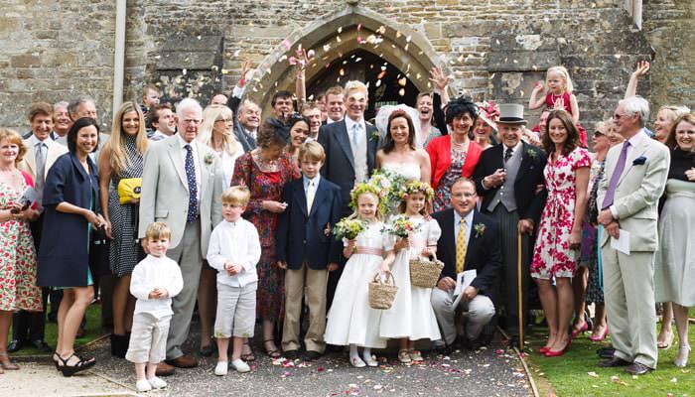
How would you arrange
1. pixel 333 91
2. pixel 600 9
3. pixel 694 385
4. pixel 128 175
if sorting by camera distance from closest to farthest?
pixel 694 385, pixel 128 175, pixel 333 91, pixel 600 9

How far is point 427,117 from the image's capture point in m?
6.96

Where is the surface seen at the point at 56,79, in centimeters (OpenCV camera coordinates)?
(-471, -192, 1162)

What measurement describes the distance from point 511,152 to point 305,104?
6.79 feet

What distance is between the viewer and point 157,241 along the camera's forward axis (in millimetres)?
4973

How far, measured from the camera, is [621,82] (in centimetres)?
1002

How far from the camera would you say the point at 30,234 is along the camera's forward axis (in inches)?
218

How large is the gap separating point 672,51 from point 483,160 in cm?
673

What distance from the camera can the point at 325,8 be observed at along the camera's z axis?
35.6 ft

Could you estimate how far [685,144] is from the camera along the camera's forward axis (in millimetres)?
5453

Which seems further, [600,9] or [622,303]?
[600,9]

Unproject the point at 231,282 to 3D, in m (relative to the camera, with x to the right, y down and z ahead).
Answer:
(-0.86, 0.62, 5.35)

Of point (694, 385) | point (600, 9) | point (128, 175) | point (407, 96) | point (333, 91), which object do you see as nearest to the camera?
point (694, 385)

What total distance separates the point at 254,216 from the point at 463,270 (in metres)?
1.78

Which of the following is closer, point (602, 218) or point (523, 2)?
point (602, 218)

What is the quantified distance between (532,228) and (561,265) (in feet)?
1.46

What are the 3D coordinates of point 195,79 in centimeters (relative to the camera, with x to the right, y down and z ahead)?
(-226, -176, 1066)

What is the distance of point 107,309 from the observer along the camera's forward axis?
21.3 feet

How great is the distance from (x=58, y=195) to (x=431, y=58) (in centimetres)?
662

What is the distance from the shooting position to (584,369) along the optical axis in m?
5.25

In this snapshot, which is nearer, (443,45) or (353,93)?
(353,93)

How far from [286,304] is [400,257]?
0.99 meters

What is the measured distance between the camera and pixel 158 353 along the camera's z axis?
4910 millimetres
